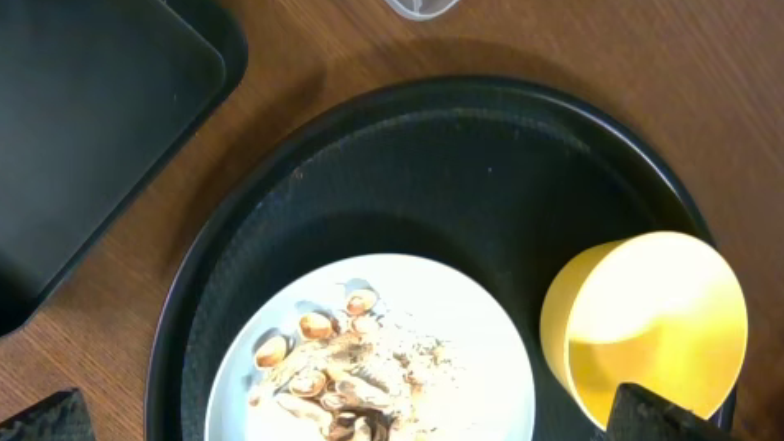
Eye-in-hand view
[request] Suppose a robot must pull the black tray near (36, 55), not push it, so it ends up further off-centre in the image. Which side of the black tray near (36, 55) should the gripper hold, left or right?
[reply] left
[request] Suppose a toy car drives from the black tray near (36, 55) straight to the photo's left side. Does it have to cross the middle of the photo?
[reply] no
